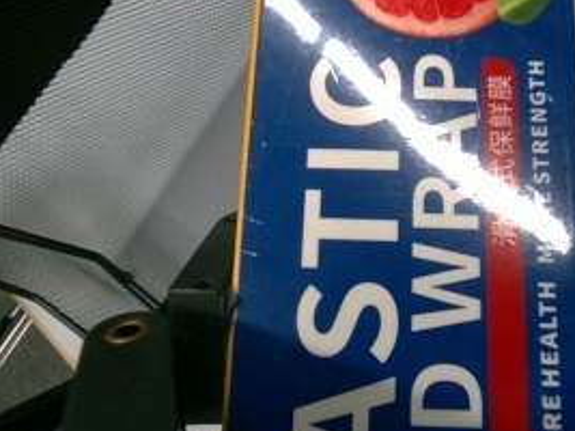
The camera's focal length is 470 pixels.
- the box located at column 412, row 214 camera distance: 6.9 centimeters.
- point column 496, row 171 ↔ point column 285, row 328 distance: 4.0 centimeters.
- the box located at column 412, row 214 to point column 416, row 285 dist: 1.1 centimeters.
- point column 541, row 147 camera depth: 6.7 centimeters.
- viewer distance to point column 496, row 171: 6.7 centimeters.
